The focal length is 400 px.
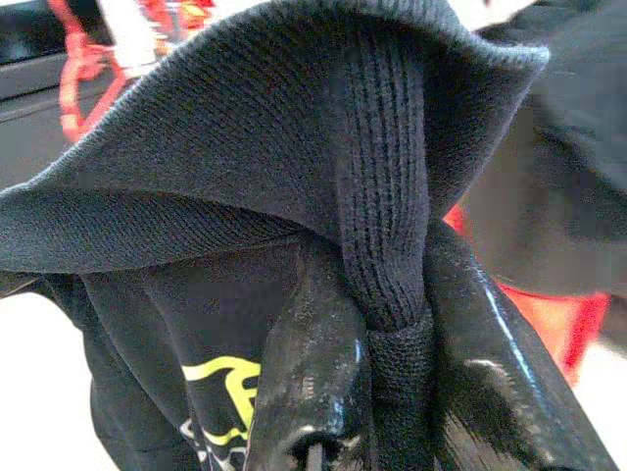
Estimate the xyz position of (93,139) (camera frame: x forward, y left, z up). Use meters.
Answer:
(0.070, 0.039, 0.016)

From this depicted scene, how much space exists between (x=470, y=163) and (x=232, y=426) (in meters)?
0.147

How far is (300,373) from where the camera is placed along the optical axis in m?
0.055

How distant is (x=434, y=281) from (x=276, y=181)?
0.032 meters

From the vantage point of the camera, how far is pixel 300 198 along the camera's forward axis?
0.072 meters

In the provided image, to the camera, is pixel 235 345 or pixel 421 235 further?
pixel 235 345

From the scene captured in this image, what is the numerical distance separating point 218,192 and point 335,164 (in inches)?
1.11

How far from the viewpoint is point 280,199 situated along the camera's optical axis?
0.076 m

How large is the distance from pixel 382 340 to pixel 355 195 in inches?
0.89

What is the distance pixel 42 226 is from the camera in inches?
3.91

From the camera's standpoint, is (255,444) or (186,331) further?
(186,331)

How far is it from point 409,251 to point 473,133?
0.023 metres

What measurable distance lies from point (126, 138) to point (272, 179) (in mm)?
26

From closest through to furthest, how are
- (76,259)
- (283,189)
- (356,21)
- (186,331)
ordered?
(356,21)
(283,189)
(76,259)
(186,331)

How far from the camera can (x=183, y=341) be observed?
0.453ft

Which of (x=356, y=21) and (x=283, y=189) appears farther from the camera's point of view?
(x=283, y=189)

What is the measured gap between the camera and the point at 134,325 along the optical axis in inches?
6.01

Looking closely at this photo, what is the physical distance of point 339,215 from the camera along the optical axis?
0.062 metres

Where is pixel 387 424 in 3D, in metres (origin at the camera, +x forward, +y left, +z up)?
(0.066, -0.012, -0.032)

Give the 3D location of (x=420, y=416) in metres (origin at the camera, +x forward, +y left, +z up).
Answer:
(0.064, -0.017, -0.030)

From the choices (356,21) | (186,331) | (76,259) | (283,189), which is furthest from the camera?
(186,331)

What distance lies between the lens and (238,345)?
135mm

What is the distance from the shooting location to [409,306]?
2.44 inches
